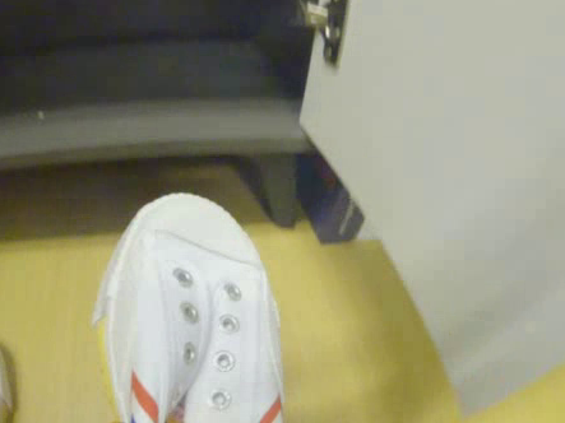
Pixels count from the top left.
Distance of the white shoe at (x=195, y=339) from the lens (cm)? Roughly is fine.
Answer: Roughly 14 centimeters from the viewpoint.
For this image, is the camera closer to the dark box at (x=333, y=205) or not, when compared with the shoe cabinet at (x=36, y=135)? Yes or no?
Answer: no
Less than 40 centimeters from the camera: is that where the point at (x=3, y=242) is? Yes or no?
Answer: yes
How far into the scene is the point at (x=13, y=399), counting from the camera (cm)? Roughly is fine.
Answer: The point at (x=13, y=399) sits about 20 centimeters away.
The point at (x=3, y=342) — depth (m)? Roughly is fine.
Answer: 0.23 meters or so.
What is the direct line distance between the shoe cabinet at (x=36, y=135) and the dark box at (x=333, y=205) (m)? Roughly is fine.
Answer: Best guess: 0.25 meters.
